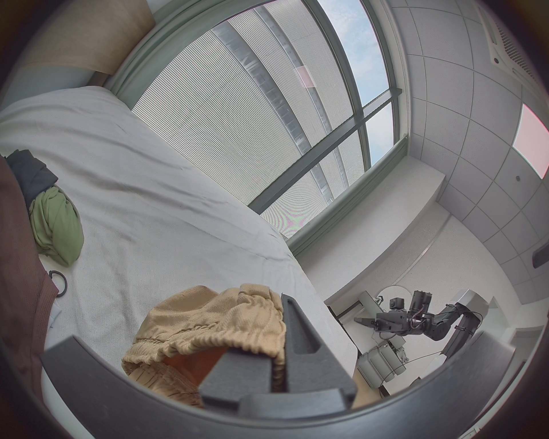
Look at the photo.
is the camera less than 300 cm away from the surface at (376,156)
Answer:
yes
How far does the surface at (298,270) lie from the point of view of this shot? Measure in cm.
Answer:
119.7 cm
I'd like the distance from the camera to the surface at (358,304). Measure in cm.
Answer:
205.2 cm
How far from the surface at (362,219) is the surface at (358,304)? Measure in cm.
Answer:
142.0 cm
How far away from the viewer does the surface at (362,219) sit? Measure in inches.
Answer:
78.5 in
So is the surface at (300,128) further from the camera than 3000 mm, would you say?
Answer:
no
